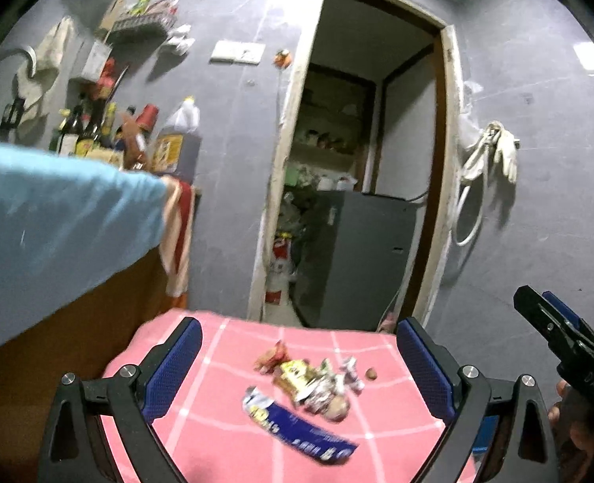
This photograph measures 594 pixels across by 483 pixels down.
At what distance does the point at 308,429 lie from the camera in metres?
0.204

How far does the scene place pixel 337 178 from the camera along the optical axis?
82.21 inches

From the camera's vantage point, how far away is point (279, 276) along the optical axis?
1.726 metres

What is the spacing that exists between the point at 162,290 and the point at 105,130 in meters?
0.526

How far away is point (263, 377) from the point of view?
30.3 cm

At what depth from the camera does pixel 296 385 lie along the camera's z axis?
0.904 ft

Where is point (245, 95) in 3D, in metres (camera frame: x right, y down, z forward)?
(-0.165, -0.471, 0.668)

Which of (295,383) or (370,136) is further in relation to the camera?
(370,136)

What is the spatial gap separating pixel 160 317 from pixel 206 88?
2.262ft

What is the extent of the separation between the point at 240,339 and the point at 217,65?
820 mm

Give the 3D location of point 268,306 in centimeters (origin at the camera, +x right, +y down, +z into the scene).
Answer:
(-20.2, 45.9, 165.7)

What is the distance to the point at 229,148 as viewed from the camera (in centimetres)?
69.2

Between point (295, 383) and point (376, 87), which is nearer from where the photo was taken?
point (295, 383)

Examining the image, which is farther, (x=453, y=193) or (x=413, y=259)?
(x=413, y=259)

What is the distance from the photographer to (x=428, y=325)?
3.100 ft

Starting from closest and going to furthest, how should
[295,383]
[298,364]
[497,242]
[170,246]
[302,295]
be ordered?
[295,383]
[298,364]
[170,246]
[497,242]
[302,295]

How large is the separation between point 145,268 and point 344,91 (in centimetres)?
226.5

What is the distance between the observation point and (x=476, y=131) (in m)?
0.706

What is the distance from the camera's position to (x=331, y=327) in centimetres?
127.5

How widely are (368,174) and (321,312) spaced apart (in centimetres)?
130.2

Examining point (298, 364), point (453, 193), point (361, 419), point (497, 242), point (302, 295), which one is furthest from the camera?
point (302, 295)

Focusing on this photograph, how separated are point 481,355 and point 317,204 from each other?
4.018 feet

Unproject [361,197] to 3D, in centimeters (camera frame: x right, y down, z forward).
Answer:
(32.1, -21.9, 116.7)
